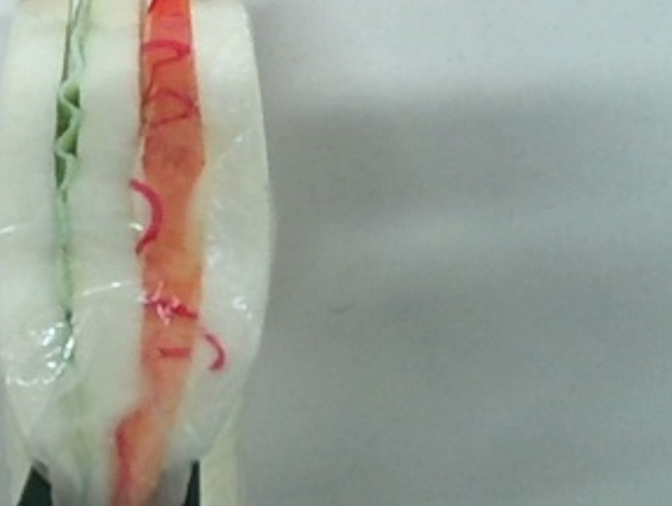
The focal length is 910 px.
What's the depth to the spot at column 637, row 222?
10.6 in
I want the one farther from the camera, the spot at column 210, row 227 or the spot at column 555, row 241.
the spot at column 555, row 241
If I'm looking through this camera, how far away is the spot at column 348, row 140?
9.8 in
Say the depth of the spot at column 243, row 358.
5.3 in
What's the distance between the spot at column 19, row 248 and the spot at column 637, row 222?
7.5 in
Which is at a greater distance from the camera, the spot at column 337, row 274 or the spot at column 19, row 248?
the spot at column 337, row 274
